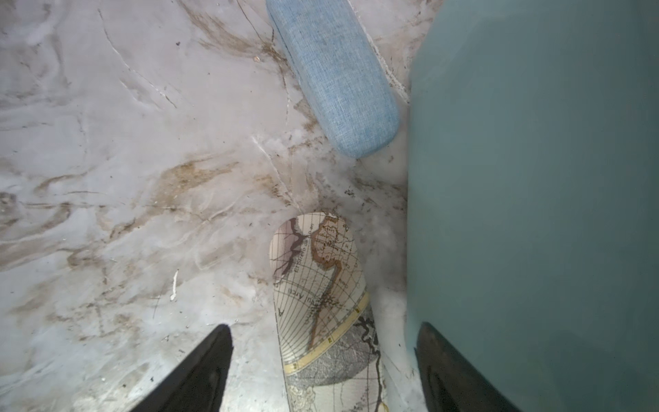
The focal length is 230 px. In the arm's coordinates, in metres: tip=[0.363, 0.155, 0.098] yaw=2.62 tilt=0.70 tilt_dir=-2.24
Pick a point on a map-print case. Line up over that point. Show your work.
Map-print case: pixel (321, 292)
Going straight down, the gripper lands at: (316, 313)
Error right in the picture ≈ 0.002 m
Error up in the picture ≈ 0.012 m
Picture right, in the arm's axes = (cos(yaw), sin(yaw)) = (cos(2.62), sin(2.62)) = (-0.867, 0.498)
Picture up, in the arm's axes = (-sin(yaw), cos(yaw)) = (-0.498, -0.867)
Move = error right × picture right + error up × picture up = 0.002 × (-0.867, 0.498) + 0.012 × (-0.498, -0.867) = (-0.008, -0.009) m
New position = tip + move = (0.363, 0.155) + (-0.008, -0.009) = (0.355, 0.146) m
Length of the move = √((-0.008)² + (-0.009)²) = 0.012 m
Already lined up (within 0.02 m)? 0.012 < 0.02, so yes
